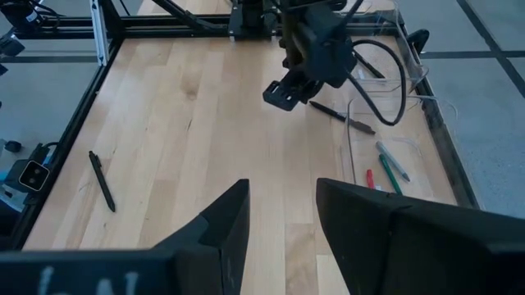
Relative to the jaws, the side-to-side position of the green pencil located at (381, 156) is 21 cm right.
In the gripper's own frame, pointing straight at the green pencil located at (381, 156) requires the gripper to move down.
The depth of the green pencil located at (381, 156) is 49 cm.
